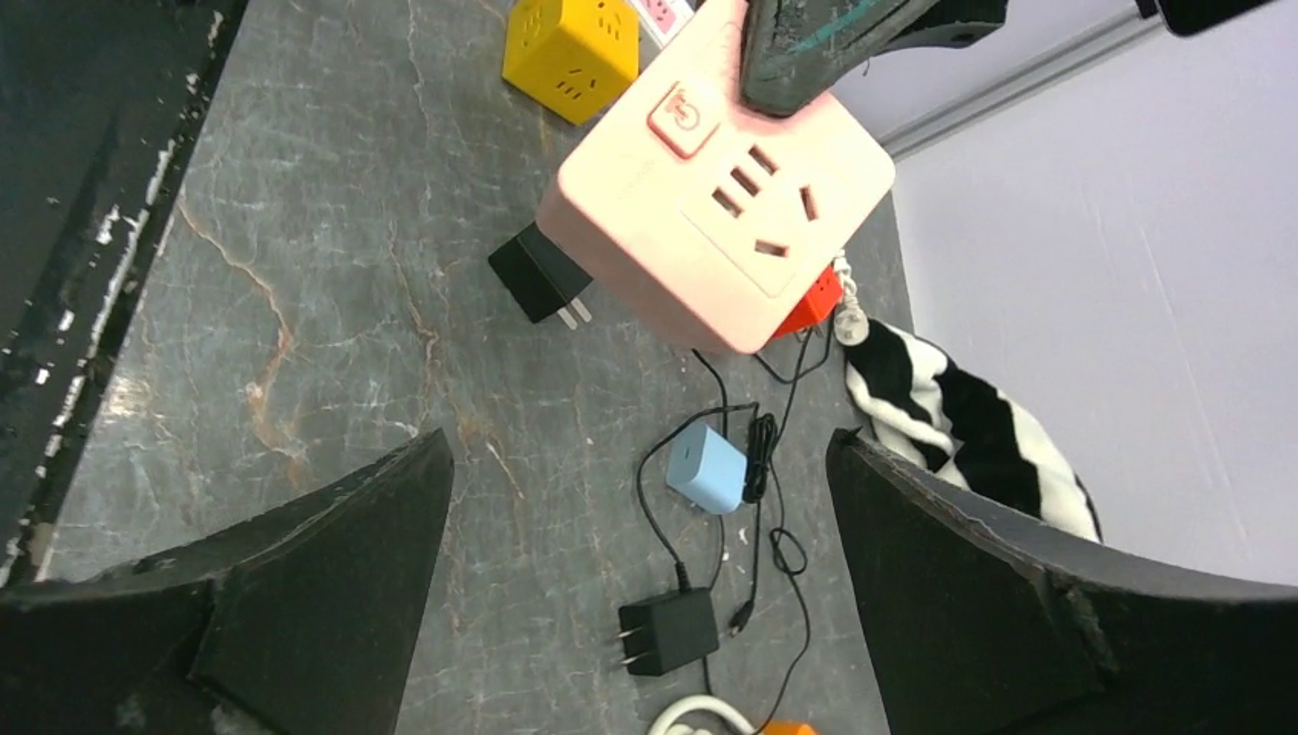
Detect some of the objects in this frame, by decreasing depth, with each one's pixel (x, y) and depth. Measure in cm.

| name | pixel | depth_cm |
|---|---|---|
| black and white striped cloth | [931, 412] | 63.6 |
| white cable | [851, 328] | 61.3 |
| orange object | [819, 300] | 49.3 |
| black cable | [764, 437] | 46.7 |
| light blue cube | [703, 466] | 39.2 |
| yellow cube | [574, 58] | 37.8 |
| black power adapter | [538, 274] | 34.0 |
| black power adapter | [662, 634] | 33.3 |

